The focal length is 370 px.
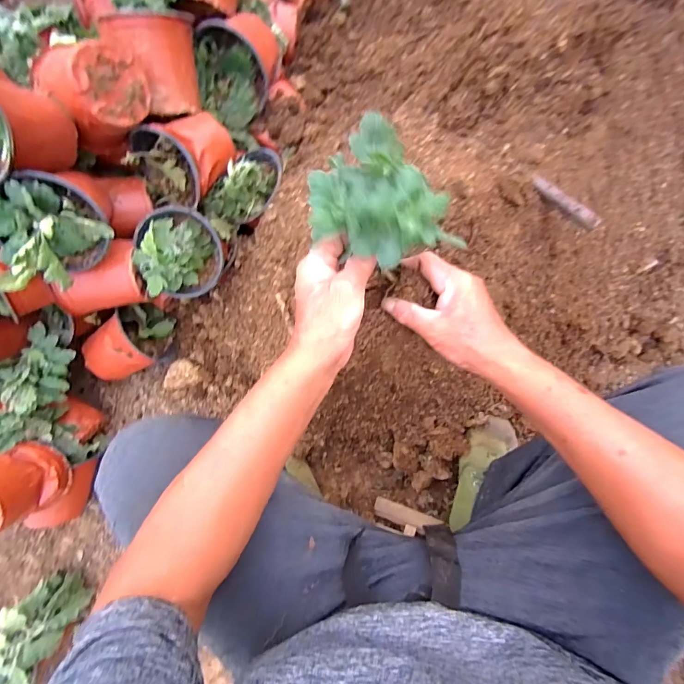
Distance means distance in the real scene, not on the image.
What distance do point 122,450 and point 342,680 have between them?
0.830ft

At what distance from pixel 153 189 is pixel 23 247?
21.3cm

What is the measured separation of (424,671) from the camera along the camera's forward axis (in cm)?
23.8

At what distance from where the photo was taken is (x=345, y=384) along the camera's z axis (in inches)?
23.03

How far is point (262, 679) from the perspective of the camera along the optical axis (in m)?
0.23

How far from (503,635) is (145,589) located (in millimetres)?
269

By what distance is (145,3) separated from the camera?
477mm

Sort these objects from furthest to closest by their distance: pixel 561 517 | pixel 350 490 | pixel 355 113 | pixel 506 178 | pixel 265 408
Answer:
pixel 350 490, pixel 355 113, pixel 506 178, pixel 561 517, pixel 265 408

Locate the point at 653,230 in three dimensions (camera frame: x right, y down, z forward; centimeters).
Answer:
(52.2, -18.6, 61.2)

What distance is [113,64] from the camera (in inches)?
17.81

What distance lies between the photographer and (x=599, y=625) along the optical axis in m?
0.31

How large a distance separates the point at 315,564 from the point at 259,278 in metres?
0.42

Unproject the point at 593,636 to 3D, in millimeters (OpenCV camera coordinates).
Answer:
(214, 251, 311)

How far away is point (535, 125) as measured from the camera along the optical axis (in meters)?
0.47

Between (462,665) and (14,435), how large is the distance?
0.64 m

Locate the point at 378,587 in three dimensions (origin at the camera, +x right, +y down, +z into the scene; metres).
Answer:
(0.037, 0.244, 0.364)

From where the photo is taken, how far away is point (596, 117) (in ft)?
1.58

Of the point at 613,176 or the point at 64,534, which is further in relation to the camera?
the point at 64,534

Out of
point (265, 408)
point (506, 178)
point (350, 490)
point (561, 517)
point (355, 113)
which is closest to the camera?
point (265, 408)

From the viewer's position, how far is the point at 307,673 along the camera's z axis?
0.24 metres

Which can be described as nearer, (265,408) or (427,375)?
(265,408)

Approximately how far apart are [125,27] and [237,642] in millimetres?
723

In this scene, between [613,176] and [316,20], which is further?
[316,20]
